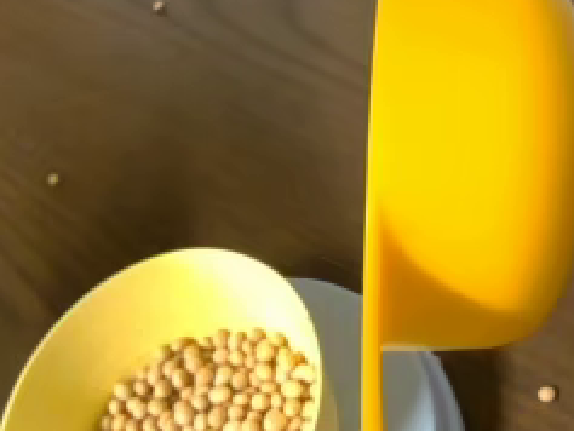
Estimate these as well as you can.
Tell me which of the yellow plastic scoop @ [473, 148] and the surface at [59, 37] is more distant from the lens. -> The surface at [59, 37]
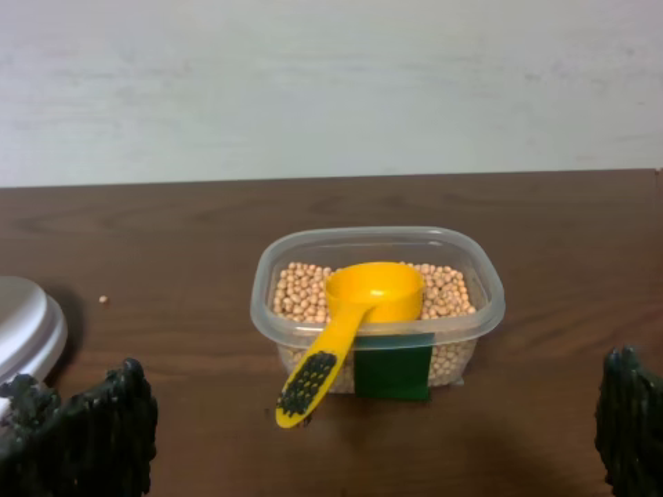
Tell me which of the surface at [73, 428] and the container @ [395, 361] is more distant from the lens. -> The container @ [395, 361]
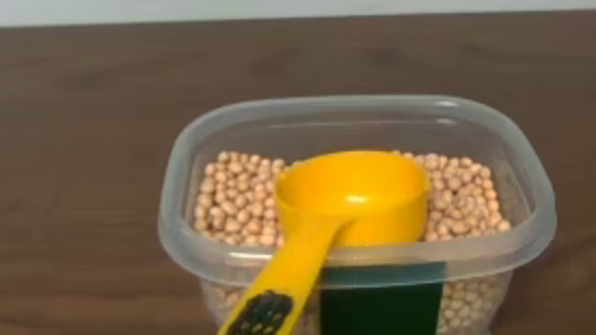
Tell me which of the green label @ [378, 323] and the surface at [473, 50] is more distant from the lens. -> The surface at [473, 50]
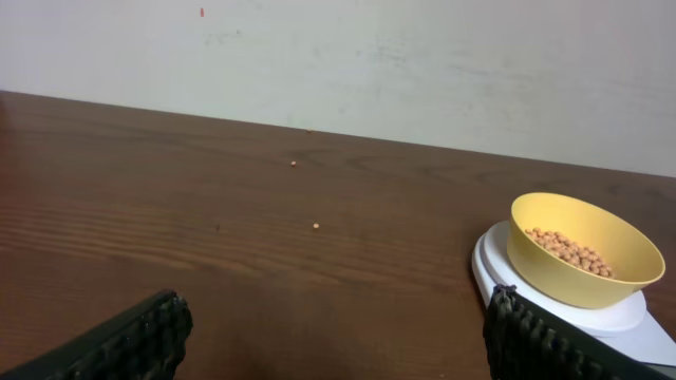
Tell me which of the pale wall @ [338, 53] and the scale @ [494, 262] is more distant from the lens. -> The pale wall
